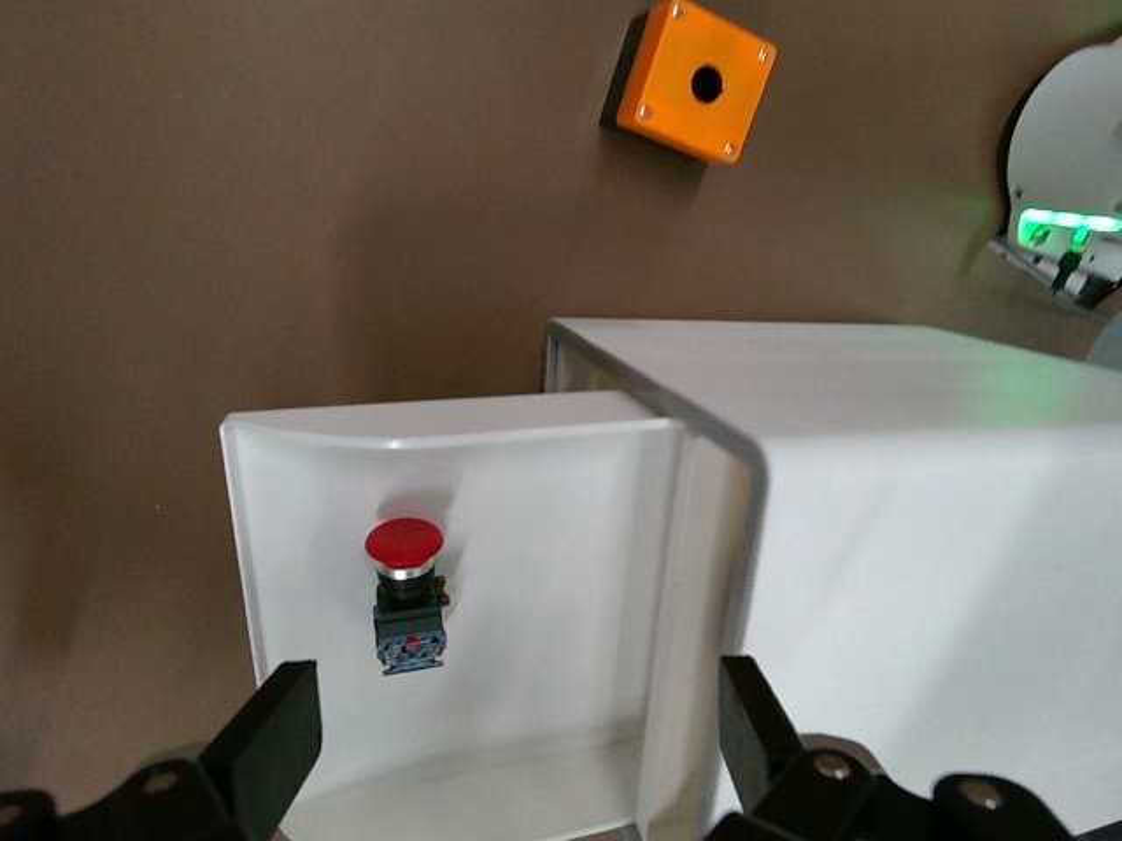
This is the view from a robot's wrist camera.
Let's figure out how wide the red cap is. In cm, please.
3.8
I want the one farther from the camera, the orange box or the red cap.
orange box
